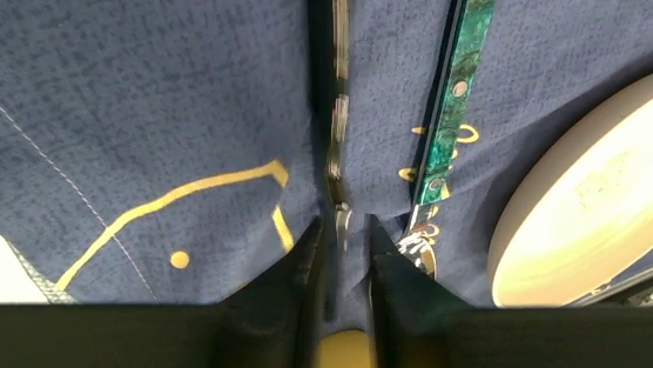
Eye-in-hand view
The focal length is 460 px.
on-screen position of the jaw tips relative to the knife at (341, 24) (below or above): below
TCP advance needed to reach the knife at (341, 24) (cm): 3.2
